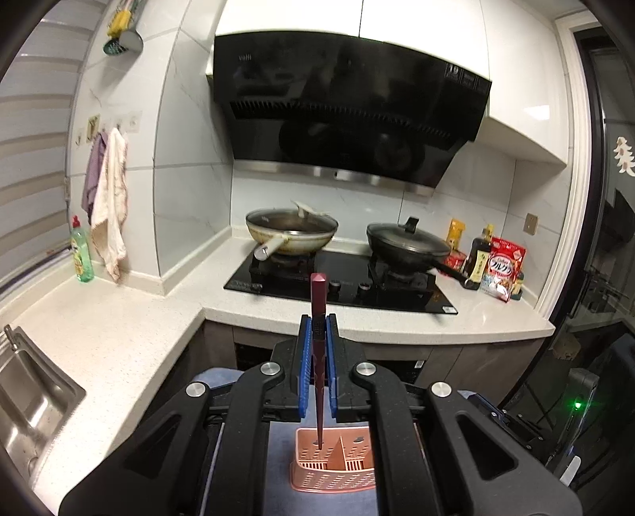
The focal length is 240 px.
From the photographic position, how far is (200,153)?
0.697 metres

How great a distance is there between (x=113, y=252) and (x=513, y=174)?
69.25 inches

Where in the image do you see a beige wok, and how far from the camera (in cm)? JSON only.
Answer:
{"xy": [292, 234], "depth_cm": 71.3}

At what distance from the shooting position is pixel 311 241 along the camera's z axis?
743 mm

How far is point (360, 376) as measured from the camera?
0.073m

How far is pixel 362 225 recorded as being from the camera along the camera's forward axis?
1.108 meters

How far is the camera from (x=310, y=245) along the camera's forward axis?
0.750m

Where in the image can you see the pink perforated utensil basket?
[337,472]

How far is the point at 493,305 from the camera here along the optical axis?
78.3 cm

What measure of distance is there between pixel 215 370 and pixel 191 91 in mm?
758

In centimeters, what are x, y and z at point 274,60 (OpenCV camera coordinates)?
(-12.9, -58.2, 53.9)

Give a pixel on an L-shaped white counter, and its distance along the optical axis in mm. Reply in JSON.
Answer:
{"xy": [119, 330], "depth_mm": 422}

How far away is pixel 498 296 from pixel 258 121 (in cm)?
120.3

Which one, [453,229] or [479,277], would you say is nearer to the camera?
[479,277]

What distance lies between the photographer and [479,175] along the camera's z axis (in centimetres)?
98.7

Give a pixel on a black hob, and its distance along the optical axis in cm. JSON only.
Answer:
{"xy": [341, 286], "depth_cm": 79.9}

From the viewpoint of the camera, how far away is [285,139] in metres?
0.858

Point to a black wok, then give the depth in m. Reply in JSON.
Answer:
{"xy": [407, 244], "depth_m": 0.731}

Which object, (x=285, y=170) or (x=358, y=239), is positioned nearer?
(x=285, y=170)

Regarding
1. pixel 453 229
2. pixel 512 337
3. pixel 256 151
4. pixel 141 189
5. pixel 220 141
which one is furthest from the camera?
pixel 453 229

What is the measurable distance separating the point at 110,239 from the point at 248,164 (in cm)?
65.4

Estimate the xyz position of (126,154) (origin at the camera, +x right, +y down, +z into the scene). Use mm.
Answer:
(-508, -273, 452)

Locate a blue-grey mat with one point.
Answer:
[278, 468]
